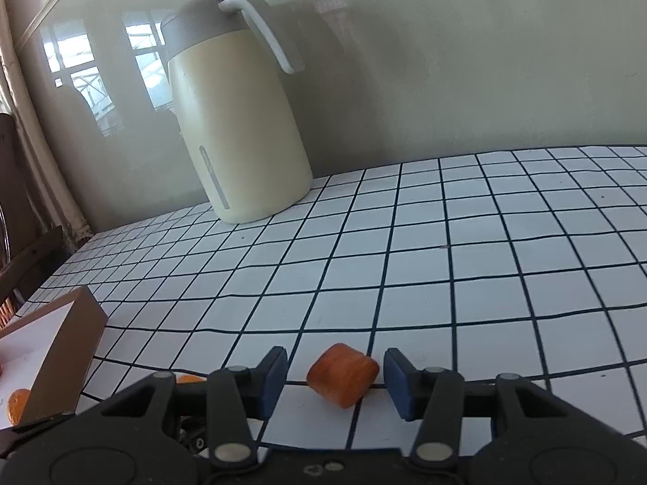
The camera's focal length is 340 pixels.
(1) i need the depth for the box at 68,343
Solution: 22.4 centimeters.
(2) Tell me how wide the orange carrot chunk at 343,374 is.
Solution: 2.8 centimeters.
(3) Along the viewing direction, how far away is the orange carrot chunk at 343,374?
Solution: 15.2 centimeters.
